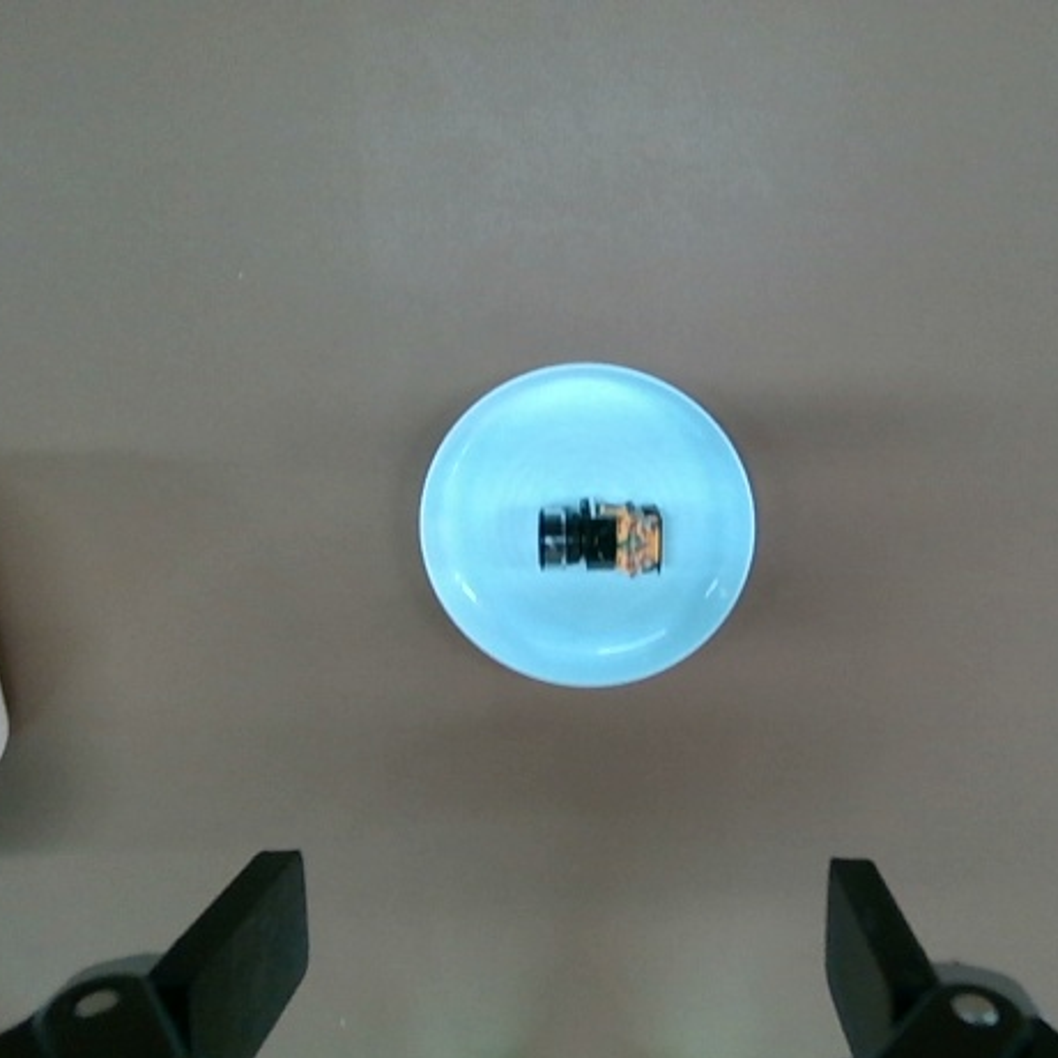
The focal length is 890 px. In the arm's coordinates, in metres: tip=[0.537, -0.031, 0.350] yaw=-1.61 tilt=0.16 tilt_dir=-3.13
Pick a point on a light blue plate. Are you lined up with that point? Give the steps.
Light blue plate: pixel (564, 435)
Going straight down, the gripper lands at: (602, 488)
Error right in the image ≈ -0.021 m
Error up in the image ≈ 0.029 m
Image right, in the arm's axes = (cos(yaw), sin(yaw)) = (cos(-1.61), sin(-1.61)) = (-0.039, -0.999)
Image up, in the arm's axes = (-sin(yaw), cos(yaw)) = (0.999, -0.039)
Move = error right · image right + error up · image up = -0.021 · (-0.039, -0.999) + 0.029 · (0.999, -0.039) = (0.030, 0.020) m
New position = tip + move = (0.537, -0.031) + (0.030, 0.020) = (0.567, -0.011) m
Length of the move = √(0.030² + 0.020²) = 0.036 m
Lined up (within 0.02 m)? 0.036 ≥ 0.02, so no
